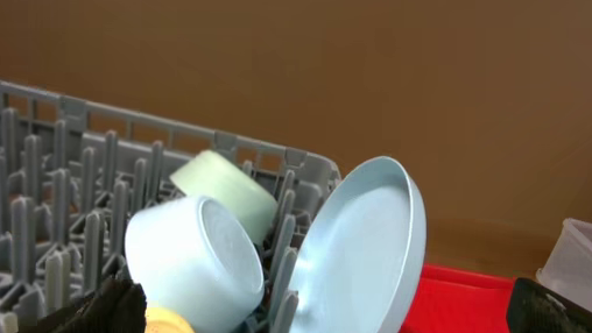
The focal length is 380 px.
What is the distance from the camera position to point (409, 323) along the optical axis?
40.0 centimetres

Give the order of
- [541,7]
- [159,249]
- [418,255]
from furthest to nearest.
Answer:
[541,7] > [159,249] > [418,255]

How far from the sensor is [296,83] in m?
0.59

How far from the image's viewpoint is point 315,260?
1.202 feet

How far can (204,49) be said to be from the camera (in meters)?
0.57

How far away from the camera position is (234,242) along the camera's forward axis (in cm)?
30.0

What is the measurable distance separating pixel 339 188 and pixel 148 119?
0.27 m

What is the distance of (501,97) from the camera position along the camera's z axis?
596 mm

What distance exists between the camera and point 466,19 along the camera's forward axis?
1.796 ft

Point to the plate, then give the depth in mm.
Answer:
(360, 243), 322 mm

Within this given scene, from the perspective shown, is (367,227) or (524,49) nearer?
(367,227)

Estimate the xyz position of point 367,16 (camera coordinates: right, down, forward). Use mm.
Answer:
(106, -221, 549)

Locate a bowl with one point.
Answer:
(192, 259)

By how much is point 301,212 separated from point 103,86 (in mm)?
359

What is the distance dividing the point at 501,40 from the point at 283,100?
0.35 m

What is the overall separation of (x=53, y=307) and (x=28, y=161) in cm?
19.8

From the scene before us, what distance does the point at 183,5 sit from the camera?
1.790 ft

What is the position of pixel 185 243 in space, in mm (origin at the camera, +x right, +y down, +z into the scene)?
(-71, 51, 254)

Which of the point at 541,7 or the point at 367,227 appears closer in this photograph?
the point at 367,227
